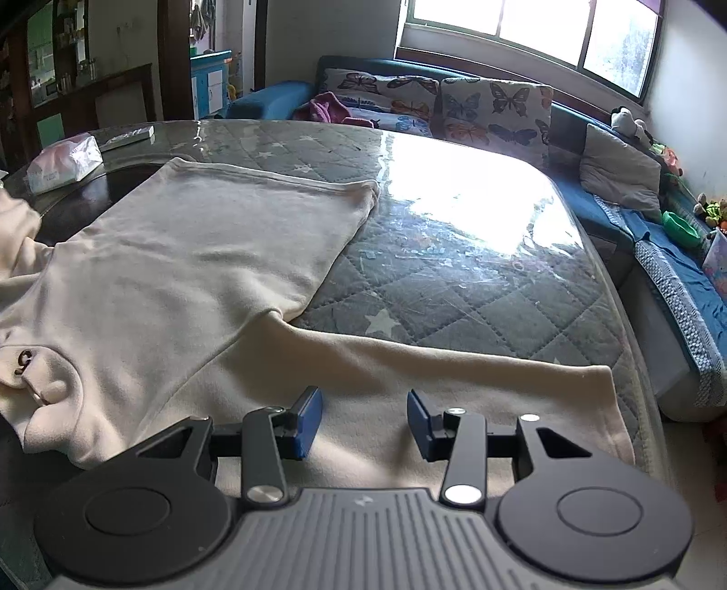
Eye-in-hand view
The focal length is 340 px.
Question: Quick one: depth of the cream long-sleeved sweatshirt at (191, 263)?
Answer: 242 millimetres

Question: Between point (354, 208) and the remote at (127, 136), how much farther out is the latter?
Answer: 151 millimetres

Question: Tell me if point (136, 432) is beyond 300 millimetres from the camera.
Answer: no

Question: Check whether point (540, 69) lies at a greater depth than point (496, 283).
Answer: yes

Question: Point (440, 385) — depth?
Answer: 195 millimetres

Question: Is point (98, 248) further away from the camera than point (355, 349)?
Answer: yes

